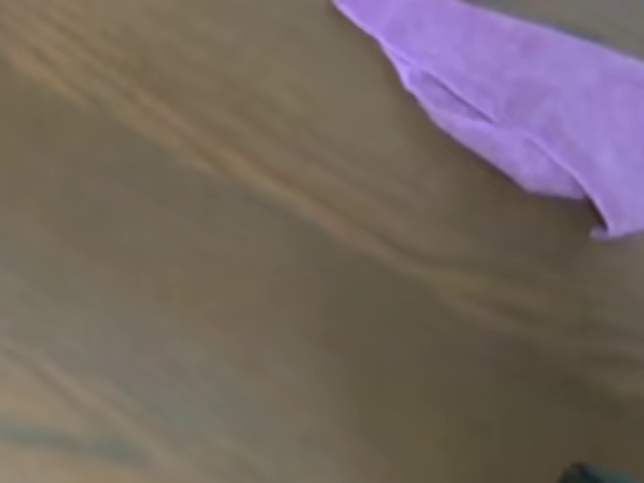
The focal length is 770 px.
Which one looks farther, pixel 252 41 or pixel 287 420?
pixel 252 41

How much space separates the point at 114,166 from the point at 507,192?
272 millimetres

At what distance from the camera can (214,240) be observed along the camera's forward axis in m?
0.48

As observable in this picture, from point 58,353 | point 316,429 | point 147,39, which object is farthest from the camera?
point 147,39

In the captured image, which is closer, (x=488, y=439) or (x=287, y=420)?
(x=287, y=420)

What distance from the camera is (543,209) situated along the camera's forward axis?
1.874 ft

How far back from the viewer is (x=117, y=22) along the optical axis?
525 mm

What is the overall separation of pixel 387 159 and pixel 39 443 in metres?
0.30

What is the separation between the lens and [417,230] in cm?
53.1

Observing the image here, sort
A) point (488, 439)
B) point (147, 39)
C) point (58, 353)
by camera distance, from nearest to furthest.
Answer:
1. point (58, 353)
2. point (488, 439)
3. point (147, 39)

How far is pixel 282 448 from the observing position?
441mm

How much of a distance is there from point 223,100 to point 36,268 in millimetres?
176

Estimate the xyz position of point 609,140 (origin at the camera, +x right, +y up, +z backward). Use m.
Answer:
(0.192, 0.069, -0.576)

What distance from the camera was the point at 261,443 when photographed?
0.44m

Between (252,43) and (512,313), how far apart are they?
10.03 inches

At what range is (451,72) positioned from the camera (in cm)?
57.9

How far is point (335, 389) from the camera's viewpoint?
18.35 inches

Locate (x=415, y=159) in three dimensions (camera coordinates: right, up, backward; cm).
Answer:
(6.1, 5.7, -55.5)

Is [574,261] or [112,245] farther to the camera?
[574,261]

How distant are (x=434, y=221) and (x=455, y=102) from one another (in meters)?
0.09

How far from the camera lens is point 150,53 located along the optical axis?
0.52 metres

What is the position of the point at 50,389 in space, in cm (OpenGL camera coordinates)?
(-15.1, -8.3, -41.0)

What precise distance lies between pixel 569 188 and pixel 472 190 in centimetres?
6.1
